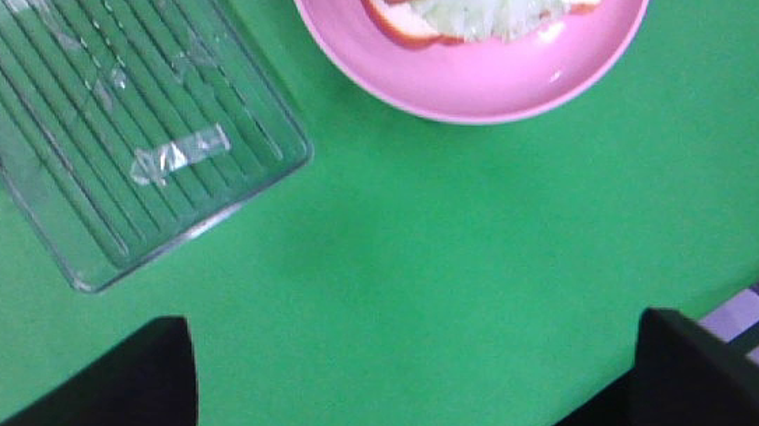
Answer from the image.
fingertips to the pink plate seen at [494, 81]:
0.303 m
